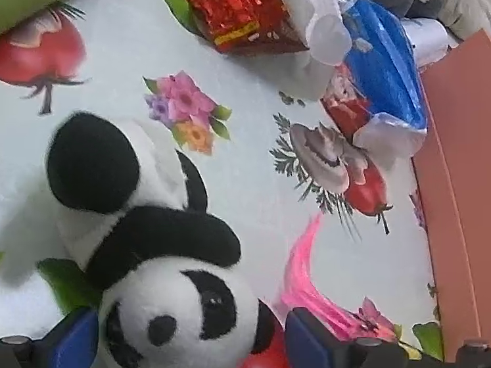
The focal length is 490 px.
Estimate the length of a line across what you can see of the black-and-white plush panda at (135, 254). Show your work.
Actual span: about 5.1 cm
Opposite edges: (82, 271), (229, 226)
Span in the image = sqrt((229 - 82)^2 + (271 - 226)^2) = 154 px
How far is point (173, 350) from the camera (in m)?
0.13
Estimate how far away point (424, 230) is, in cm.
38.4
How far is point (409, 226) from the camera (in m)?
0.37
